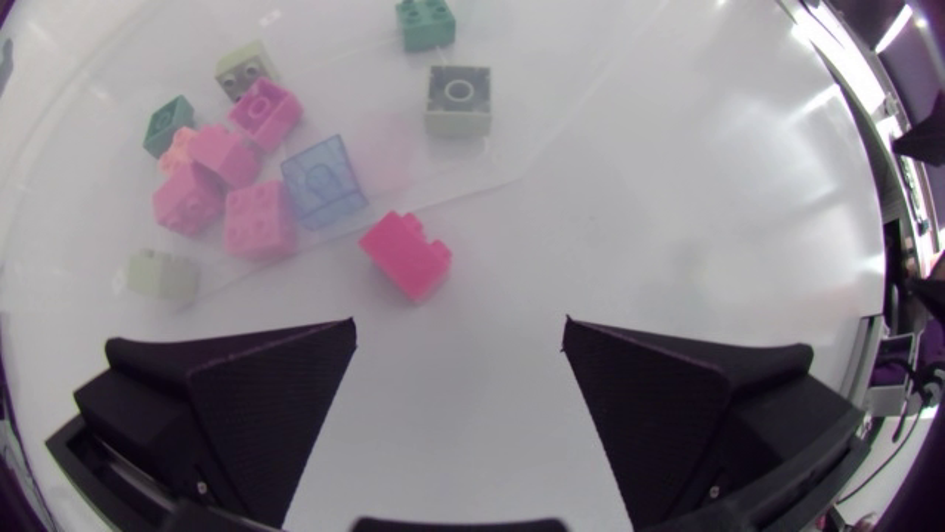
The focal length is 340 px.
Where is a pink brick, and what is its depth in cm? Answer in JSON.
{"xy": [411, 259], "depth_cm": 12.2}
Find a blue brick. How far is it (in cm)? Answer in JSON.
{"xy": [319, 179], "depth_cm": 13.7}
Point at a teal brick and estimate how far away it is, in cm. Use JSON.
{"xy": [424, 15], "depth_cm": 16.7}
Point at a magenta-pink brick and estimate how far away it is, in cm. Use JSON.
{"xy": [260, 223], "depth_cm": 13.1}
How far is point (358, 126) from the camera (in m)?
0.169
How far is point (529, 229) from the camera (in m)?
0.158
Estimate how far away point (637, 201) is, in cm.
16.4
